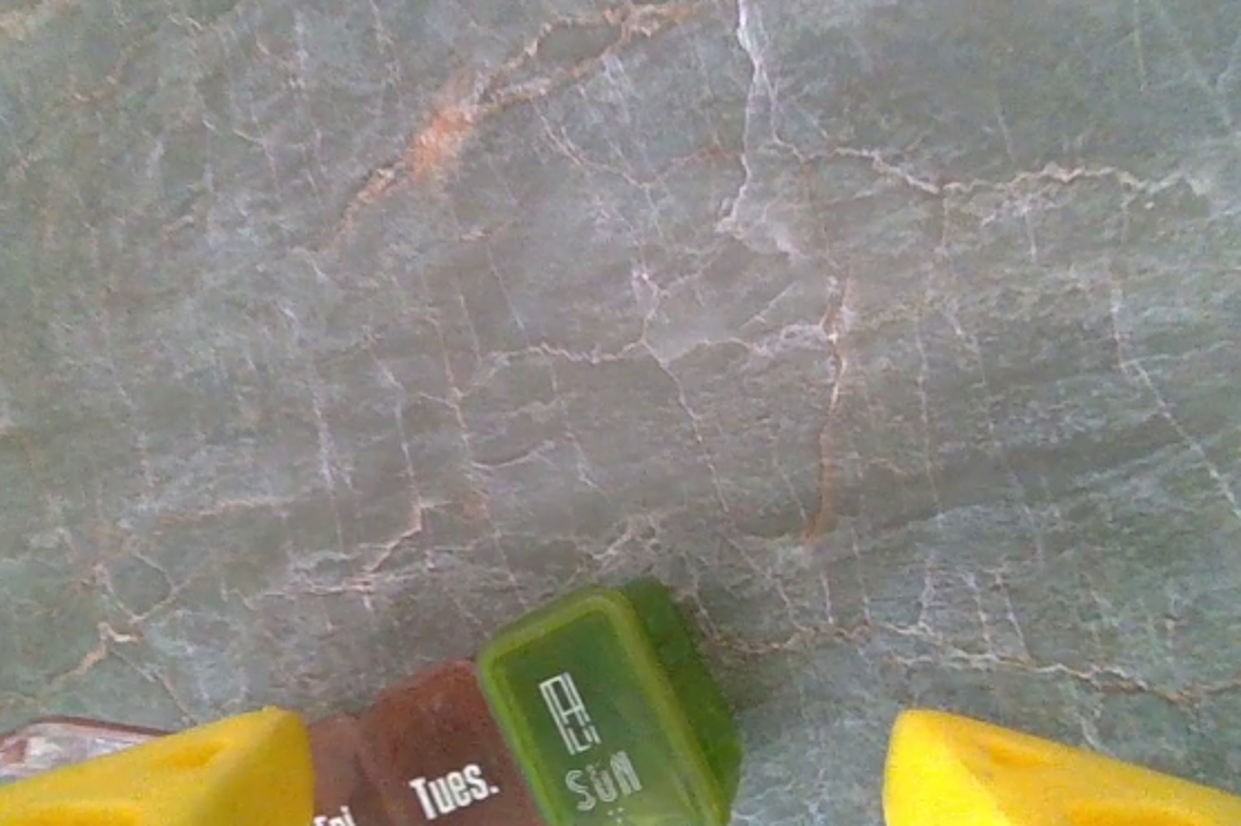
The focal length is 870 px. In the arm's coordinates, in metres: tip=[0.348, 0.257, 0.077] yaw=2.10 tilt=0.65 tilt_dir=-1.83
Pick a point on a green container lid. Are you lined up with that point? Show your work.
Green container lid: at (609, 704)
Spot straight below the gripper: (760, 634)
Offset right in the picture: about -0.015 m
Offset up in the picture: about -0.006 m
Picture right, in the arm's axes = (cos(yaw), sin(yaw)) = (cos(2.10), sin(2.10)) = (-0.505, 0.863)
Picture up, in the arm's axes = (-sin(yaw), cos(yaw)) = (-0.863, -0.505)
Move = offset right * picture right + offset up * picture up = -0.015 * (-0.505, 0.863) + (-0.006) * (-0.863, -0.505) = (0.013, -0.010) m
New position = tip + move = (0.348, 0.257) + (0.013, -0.010) = (0.361, 0.247) m
Length of the move = sqrt(0.013^2 + (-0.010)^2) = 0.016 m
Lined up (within 0.02 m)? 0.016 < 0.02, so yes
